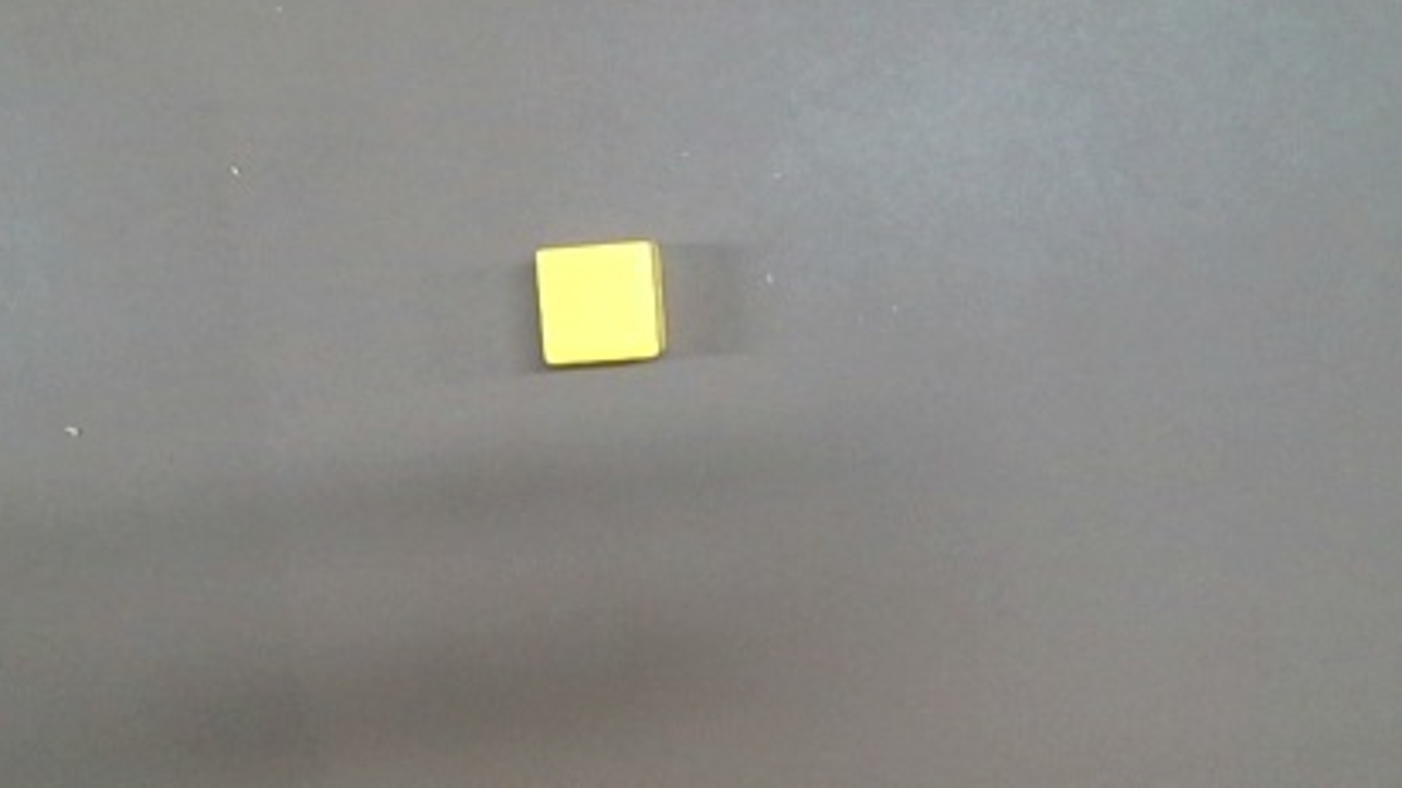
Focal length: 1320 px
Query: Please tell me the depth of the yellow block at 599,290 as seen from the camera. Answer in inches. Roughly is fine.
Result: 23 in.
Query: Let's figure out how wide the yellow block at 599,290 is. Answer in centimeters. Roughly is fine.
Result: 5 cm.
